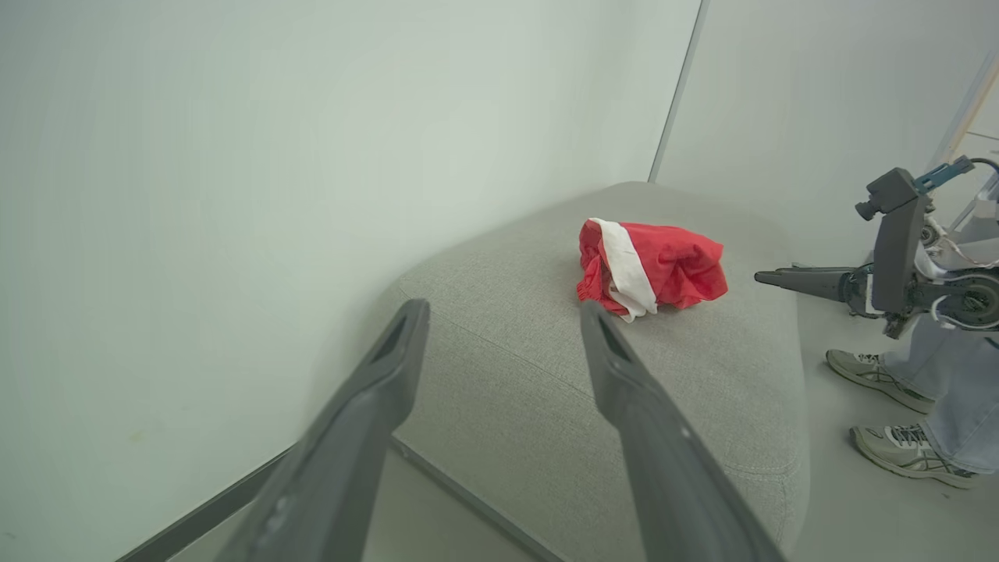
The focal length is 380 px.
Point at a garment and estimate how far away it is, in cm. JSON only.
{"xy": [648, 265], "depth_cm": 42.1}
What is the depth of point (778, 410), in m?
0.39
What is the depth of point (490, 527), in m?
0.57
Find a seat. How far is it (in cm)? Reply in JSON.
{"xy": [546, 367], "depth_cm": 41.4}
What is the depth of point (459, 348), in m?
0.45
